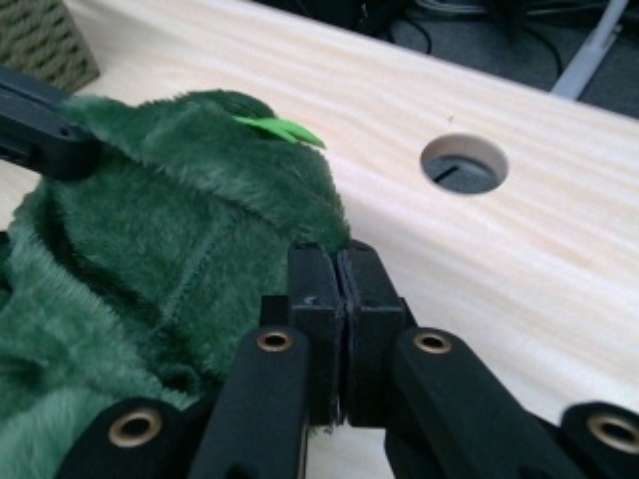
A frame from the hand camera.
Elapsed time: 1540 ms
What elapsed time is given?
The elapsed time given is 1540 ms.
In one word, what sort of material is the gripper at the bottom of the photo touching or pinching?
Fabric
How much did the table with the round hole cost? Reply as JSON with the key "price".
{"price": "can't tell from the photo"}
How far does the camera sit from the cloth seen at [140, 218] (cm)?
roughly 15 cm
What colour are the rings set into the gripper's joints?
Brass or bronze
